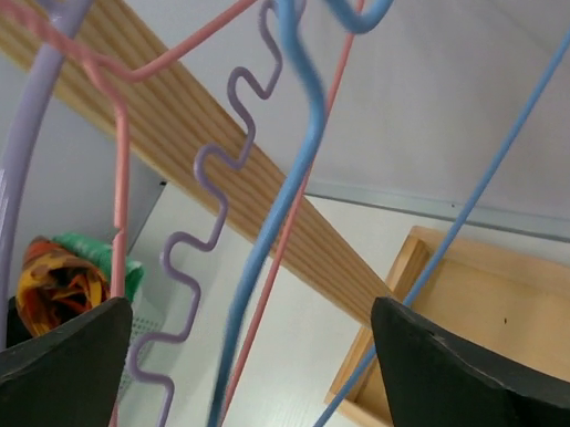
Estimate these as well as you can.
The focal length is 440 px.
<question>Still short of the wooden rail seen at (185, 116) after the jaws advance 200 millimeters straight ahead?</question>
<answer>no</answer>
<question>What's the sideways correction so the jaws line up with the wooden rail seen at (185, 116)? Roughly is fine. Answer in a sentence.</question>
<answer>The off-center distance of the wooden rail seen at (185, 116) from the gripper centerline is 32 millimeters left.</answer>
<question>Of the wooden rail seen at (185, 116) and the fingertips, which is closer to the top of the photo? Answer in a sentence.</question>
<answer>The wooden rail seen at (185, 116) is nearer the top of the photo than the fingertips.</answer>
